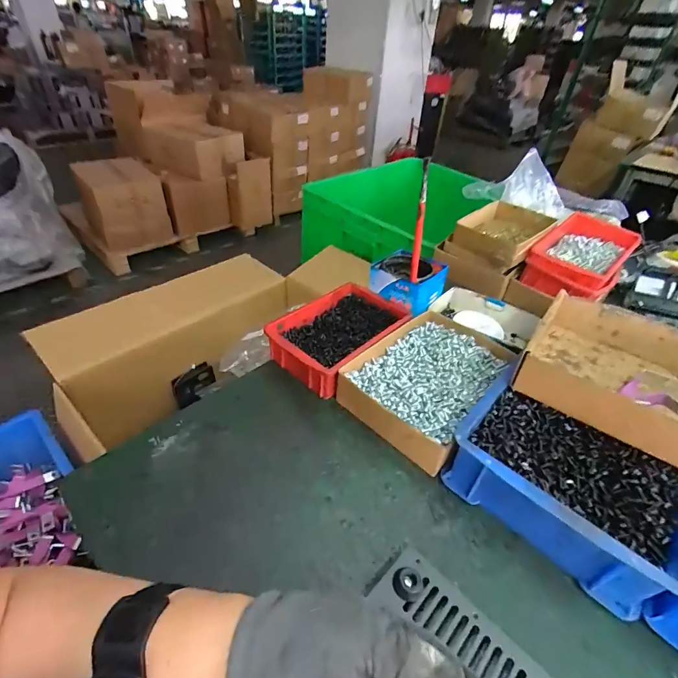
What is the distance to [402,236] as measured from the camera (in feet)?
3.174

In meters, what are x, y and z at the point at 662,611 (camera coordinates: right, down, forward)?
(0.280, 0.235, 0.327)

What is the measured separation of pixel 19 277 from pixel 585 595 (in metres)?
2.605

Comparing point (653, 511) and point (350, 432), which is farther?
point (350, 432)

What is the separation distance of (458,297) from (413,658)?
22.42 inches

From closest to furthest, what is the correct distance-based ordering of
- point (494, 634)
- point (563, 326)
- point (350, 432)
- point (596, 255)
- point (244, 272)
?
point (494, 634)
point (350, 432)
point (563, 326)
point (596, 255)
point (244, 272)

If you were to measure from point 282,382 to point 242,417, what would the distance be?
76 millimetres

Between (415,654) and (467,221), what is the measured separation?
754mm

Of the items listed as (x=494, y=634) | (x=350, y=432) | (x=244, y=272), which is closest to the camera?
(x=494, y=634)

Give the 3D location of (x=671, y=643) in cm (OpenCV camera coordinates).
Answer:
(28.6, 26.2, 32.5)

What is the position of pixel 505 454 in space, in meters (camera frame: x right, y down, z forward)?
(0.170, 0.118, 0.388)

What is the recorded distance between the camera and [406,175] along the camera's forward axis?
4.435 feet

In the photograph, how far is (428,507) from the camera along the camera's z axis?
1.342 feet

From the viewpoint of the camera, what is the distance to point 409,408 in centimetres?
46.5

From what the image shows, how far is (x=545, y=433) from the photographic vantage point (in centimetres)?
41.9

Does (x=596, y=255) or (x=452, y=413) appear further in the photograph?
(x=596, y=255)

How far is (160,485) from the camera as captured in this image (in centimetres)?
40.3

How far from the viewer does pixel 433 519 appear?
39.8 cm

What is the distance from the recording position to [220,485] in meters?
0.405

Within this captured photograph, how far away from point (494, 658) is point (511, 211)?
805 mm

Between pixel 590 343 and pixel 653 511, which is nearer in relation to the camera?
pixel 653 511

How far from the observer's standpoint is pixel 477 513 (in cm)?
40.3

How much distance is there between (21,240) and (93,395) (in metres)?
1.744
